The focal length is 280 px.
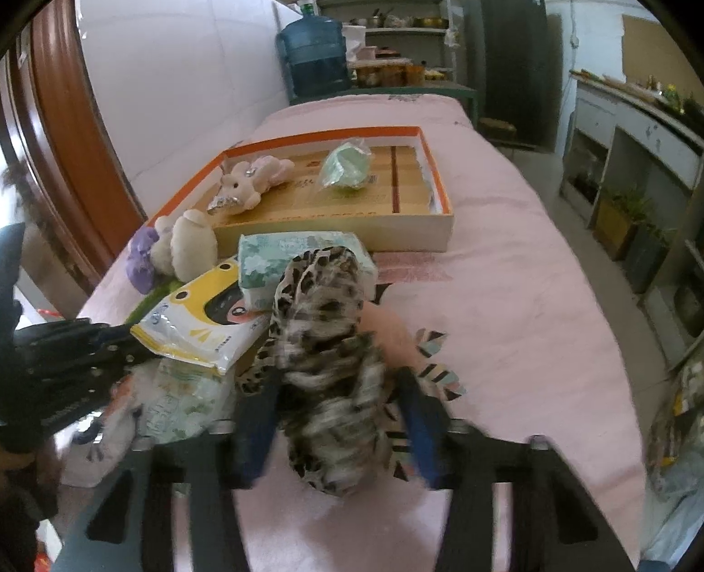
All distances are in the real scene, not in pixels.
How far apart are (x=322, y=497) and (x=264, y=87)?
1.064 metres

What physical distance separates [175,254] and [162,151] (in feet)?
1.110

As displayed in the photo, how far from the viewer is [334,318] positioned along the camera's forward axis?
100mm

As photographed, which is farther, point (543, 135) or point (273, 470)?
point (543, 135)

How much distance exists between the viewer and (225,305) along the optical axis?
0.511 ft

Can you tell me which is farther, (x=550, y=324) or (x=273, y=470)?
(x=550, y=324)

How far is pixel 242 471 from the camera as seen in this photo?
2.25 inches

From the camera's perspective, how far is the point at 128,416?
101 mm

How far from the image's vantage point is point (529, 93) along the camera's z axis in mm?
1468

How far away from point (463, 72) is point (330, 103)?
74.12 inches

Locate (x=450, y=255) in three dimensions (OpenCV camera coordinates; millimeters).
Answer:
(73, -23, 199)

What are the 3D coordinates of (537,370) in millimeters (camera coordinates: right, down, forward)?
(106, 46, 128)

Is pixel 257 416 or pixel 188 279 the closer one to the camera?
pixel 257 416

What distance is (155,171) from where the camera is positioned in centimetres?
35.6

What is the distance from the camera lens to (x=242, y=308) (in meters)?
0.155

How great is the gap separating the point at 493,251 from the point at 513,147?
7.507ft

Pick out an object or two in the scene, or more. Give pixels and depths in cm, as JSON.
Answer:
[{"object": "leopard-print cloth", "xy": [326, 353], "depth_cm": 9.4}]

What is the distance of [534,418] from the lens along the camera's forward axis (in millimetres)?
110
